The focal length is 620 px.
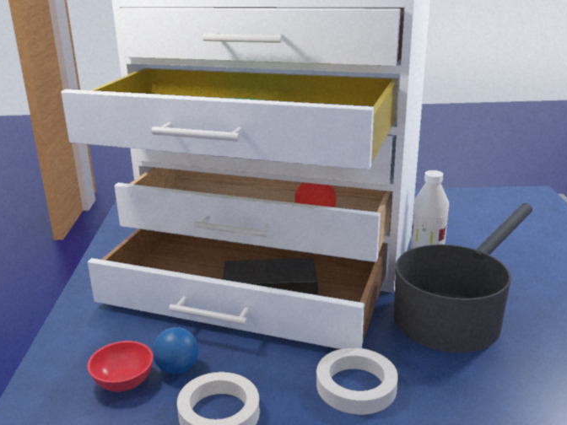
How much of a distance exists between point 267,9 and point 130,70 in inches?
11.45

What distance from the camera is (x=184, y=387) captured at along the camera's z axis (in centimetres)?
83.4

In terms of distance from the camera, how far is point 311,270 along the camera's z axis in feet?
3.47

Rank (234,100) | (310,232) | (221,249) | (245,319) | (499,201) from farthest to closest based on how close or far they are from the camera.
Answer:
(499,201) > (221,249) > (310,232) > (245,319) > (234,100)

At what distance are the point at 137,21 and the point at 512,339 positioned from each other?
785mm

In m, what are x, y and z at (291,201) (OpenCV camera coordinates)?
(0.015, -0.022, 1.185)

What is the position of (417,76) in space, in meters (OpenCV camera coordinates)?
(0.222, -0.227, 1.044)

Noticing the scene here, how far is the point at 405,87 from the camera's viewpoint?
3.088 feet

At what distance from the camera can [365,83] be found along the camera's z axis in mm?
995

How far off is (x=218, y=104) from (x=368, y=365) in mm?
426

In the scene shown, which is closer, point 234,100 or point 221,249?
point 234,100

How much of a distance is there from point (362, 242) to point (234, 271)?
23.2cm

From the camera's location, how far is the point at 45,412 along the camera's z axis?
2.700ft

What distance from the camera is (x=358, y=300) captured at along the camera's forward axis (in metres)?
1.04

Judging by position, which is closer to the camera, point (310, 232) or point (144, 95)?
point (144, 95)

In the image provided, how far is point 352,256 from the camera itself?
3.211 feet

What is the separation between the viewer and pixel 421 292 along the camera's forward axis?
919 mm

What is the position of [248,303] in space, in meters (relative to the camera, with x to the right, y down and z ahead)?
(-0.054, 0.140, 0.945)

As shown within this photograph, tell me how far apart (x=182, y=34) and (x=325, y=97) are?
256 mm

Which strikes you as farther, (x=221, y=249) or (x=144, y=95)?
(x=221, y=249)

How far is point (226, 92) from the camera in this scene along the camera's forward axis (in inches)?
42.30

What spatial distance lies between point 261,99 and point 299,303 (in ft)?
1.16

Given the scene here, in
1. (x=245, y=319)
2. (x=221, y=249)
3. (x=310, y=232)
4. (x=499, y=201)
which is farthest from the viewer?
(x=499, y=201)
